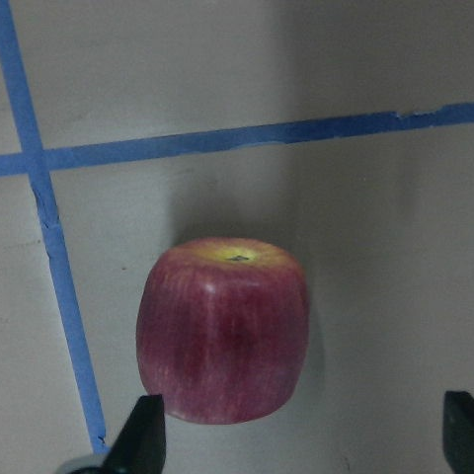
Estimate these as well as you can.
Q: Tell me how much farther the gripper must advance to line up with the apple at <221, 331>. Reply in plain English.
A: Moving straight along its axis, the tool tip reaches the level of the apple at <221, 331> after 0.012 m.
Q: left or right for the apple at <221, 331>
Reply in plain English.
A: To grasp the apple at <221, 331>, the jaws have to slide left.
